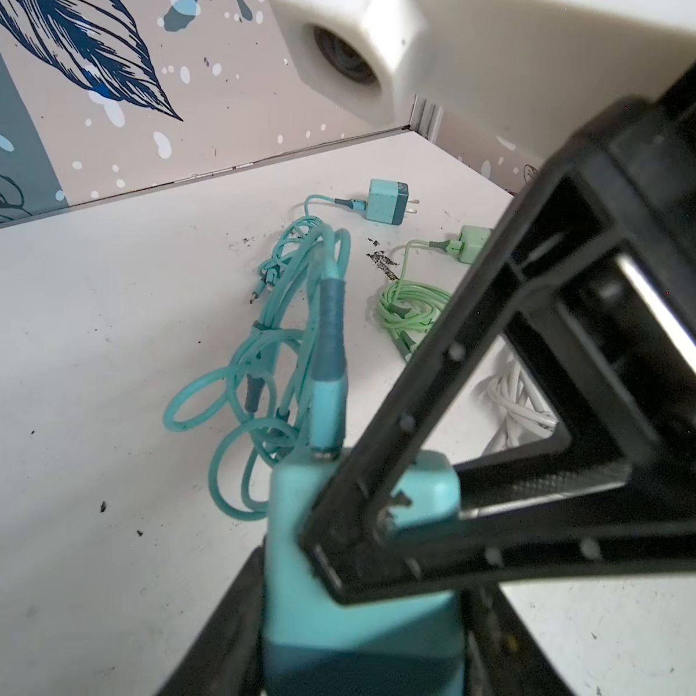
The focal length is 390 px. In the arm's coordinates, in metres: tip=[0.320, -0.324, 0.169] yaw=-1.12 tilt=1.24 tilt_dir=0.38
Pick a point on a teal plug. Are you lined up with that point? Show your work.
Teal plug: at (361, 630)
Where the gripper would land if lowered vertically: (360, 561)
Offset right in the image: about -0.002 m
Offset up in the image: about -0.015 m
Image right, in the arm's axes = (cos(yaw), sin(yaw)) = (cos(-1.12), sin(-1.12)) = (0.436, -0.900)
Image up, in the arm's axes = (-sin(yaw), cos(yaw)) = (0.900, 0.436)
Move = offset right * image right + offset up * image up = -0.002 * (0.436, -0.900) + (-0.015) * (0.900, 0.436) = (-0.014, -0.005) m
New position = tip + move = (0.320, -0.324) + (-0.014, -0.005) = (0.306, -0.329) m
Length of the move = sqrt((-0.014)^2 + (-0.005)^2) = 0.015 m
Lined up (within 0.02 m)? 0.015 < 0.02, so yes
